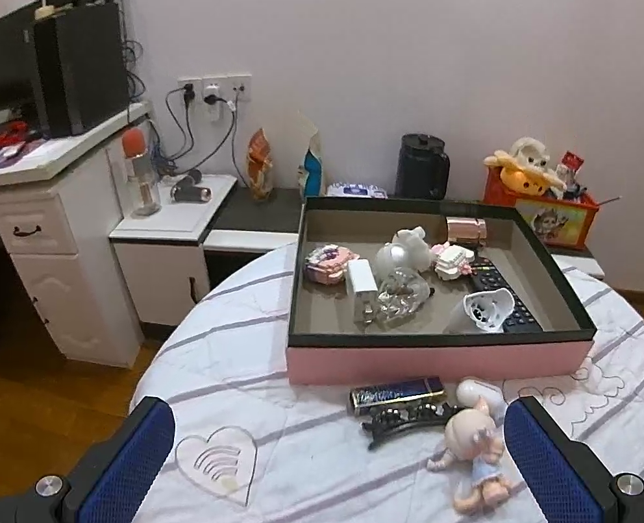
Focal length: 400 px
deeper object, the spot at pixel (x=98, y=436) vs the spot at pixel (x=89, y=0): The spot at pixel (x=98, y=436).
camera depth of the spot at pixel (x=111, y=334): 1095 millimetres.
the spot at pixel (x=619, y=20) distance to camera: 850 millimetres.
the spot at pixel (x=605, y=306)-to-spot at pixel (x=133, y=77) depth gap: 753 millimetres.
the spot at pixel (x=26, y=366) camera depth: 1169 millimetres.
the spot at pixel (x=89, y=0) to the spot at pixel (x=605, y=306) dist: 1349 millimetres.
